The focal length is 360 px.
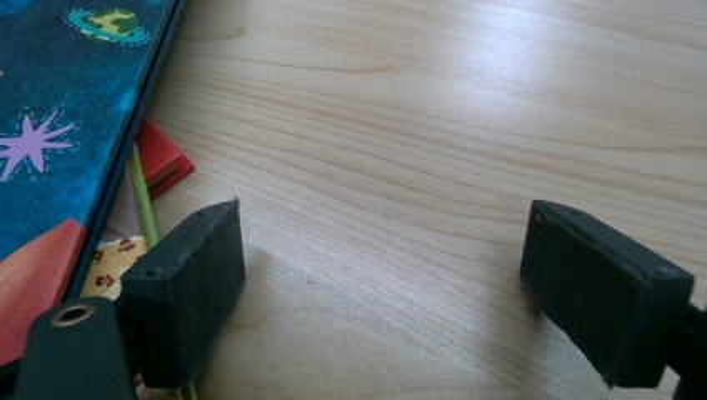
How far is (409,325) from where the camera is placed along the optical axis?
0.10m

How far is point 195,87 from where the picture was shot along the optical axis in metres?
0.14

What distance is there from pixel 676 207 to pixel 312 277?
0.11 m

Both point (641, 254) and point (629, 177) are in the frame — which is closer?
point (641, 254)

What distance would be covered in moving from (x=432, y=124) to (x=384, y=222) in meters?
0.04

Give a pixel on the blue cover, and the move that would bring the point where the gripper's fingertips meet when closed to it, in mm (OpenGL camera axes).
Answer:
[67,107], offset (-85, 31, 17)

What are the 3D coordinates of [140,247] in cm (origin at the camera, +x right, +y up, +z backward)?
(-5.0, -1.1, -8.5)

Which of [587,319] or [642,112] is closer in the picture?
[587,319]

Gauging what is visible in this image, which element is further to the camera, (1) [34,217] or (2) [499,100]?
(2) [499,100]

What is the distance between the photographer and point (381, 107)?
0.431 feet

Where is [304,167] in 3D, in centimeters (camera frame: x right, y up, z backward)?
(-1.6, 1.1, -11.9)

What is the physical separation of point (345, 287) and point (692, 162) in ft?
0.39

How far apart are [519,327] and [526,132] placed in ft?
0.22

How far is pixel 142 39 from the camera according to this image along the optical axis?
108 mm

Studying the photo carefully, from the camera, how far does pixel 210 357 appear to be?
9.2cm

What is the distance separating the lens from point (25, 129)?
92mm

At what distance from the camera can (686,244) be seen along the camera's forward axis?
0.342 feet

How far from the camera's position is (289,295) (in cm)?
9.9
